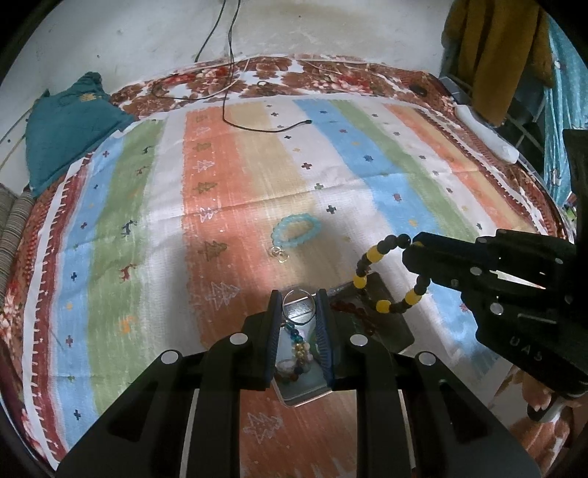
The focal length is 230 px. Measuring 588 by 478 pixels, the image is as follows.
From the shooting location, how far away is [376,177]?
41.4 cm

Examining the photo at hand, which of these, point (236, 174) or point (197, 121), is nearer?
point (236, 174)

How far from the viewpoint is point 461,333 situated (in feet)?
0.81

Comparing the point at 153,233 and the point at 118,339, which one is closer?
the point at 118,339

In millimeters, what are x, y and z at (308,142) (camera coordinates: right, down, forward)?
(24, -220, 460)

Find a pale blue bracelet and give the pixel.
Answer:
[296,230]

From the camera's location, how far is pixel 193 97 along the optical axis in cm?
56.4

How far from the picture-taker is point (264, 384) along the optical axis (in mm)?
65

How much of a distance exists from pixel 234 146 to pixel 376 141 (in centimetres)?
34.1

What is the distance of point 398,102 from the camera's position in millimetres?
725

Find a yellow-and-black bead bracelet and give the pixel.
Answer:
(379, 276)

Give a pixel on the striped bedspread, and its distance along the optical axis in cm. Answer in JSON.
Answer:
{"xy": [228, 177], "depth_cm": 37.7}

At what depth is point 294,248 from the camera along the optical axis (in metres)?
0.31

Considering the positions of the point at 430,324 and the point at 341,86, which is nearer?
the point at 430,324

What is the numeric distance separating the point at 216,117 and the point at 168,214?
0.33m

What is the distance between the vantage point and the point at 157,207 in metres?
0.32

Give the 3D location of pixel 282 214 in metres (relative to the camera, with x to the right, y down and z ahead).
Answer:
(-0.024, -0.042, 0.342)

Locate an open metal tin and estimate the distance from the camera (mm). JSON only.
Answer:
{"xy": [390, 324], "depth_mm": 243}

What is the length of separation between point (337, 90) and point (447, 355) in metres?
0.85

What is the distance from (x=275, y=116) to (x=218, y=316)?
49.2cm

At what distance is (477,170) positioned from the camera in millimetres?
538
